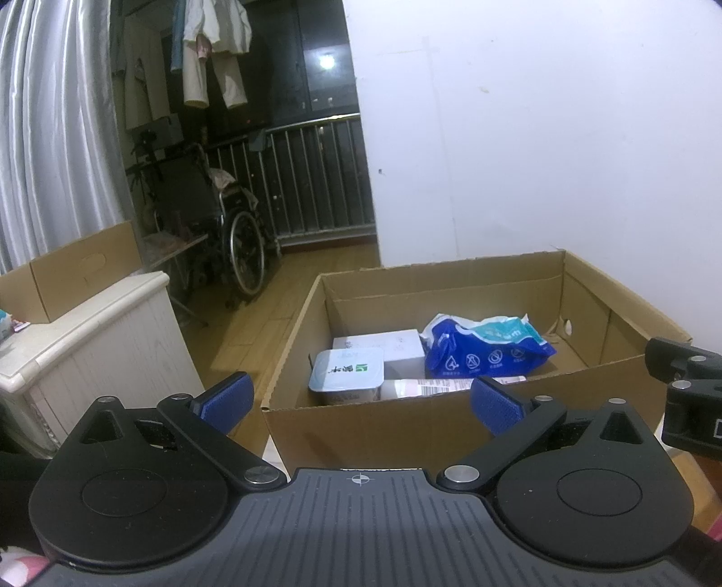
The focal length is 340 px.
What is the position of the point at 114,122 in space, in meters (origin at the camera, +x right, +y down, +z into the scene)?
(-0.753, -0.533, 0.703)

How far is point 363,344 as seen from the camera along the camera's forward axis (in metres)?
0.357

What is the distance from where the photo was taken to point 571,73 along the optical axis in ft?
2.026

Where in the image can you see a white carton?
[384, 345]

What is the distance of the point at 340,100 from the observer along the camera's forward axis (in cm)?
206.9

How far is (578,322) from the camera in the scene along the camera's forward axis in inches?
12.69

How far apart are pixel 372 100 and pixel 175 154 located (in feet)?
3.846

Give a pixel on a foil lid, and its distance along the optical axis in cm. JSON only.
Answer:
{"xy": [346, 375], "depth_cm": 27.4}

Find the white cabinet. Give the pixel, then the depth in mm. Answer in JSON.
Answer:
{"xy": [104, 334], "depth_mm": 413}

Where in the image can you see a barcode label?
(451, 385)

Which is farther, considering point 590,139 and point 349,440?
point 590,139

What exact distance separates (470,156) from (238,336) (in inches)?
49.73

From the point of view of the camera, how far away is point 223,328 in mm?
1579

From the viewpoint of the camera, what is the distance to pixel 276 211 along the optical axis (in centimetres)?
235.4

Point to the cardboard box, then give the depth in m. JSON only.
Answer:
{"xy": [406, 433], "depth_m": 0.173}

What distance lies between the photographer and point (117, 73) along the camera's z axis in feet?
3.955

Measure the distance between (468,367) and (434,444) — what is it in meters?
0.146

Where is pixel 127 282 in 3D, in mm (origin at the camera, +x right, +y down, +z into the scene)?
(-459, -32, 539)

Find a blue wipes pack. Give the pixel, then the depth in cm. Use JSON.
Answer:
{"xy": [488, 350], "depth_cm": 30.8}

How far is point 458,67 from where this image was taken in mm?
657

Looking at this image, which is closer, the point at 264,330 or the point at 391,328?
the point at 391,328

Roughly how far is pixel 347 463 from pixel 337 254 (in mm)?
2169

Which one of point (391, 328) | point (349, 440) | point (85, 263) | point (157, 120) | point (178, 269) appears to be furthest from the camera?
point (178, 269)
